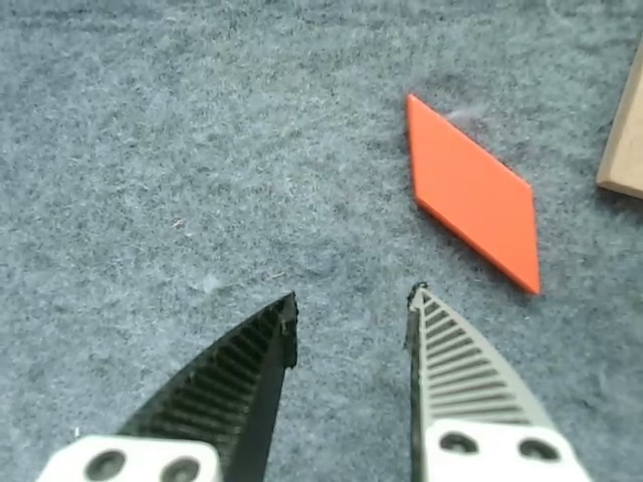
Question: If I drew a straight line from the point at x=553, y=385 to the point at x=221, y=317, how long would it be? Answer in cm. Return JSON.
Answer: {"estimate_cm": 11.1}

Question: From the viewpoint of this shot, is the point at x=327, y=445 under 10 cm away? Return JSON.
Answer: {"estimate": false}

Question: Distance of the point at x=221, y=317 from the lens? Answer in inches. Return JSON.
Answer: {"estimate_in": 6.2}

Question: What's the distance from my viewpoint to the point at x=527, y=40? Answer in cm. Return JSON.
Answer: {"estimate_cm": 15.2}

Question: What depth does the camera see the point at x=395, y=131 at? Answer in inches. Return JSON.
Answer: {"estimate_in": 6.1}

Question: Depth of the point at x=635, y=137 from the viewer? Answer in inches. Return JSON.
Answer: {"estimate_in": 5.5}

